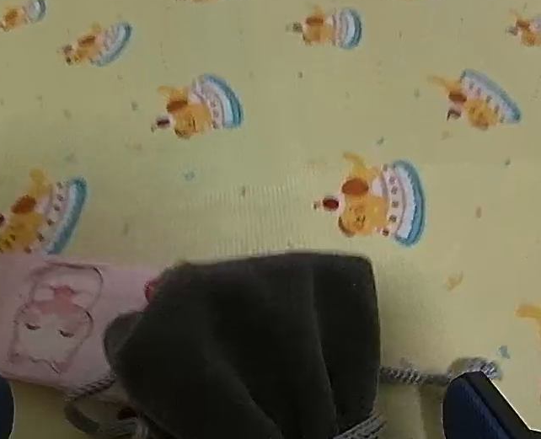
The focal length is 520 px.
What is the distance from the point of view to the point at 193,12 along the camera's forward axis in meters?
0.257

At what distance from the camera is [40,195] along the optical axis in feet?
0.572

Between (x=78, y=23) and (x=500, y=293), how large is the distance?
24.5cm

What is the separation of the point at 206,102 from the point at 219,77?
0.70 inches

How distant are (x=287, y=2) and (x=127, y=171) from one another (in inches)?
5.56

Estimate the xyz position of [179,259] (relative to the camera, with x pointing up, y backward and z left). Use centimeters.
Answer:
(-1.2, -15.6, 2.7)

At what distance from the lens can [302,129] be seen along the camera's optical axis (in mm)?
194

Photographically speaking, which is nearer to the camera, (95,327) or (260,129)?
(95,327)

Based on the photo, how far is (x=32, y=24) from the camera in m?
0.264

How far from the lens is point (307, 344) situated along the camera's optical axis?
8.9 centimetres

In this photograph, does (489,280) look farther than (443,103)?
No

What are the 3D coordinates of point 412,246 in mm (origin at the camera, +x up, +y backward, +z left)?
(-8, -158, -44)

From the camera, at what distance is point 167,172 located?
0.181 m

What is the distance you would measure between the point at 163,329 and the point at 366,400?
0.041m

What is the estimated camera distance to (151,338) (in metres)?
0.083

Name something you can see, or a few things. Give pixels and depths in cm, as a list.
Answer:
- pouch (255, 374): 8.7 cm

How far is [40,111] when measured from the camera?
0.679 feet

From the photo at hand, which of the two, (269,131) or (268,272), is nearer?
(268,272)
